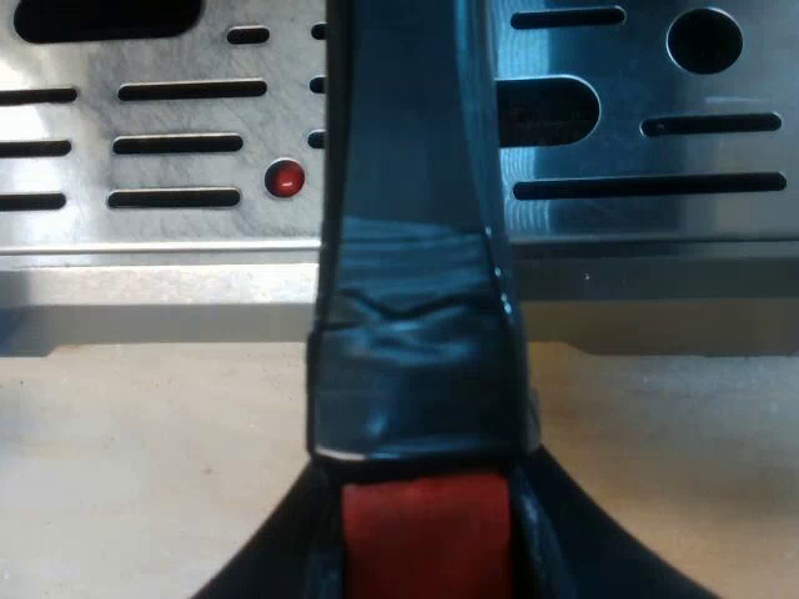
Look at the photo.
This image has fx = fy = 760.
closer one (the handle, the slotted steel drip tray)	The handle.
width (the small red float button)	1.1 centimetres.
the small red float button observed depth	20.6 centimetres.
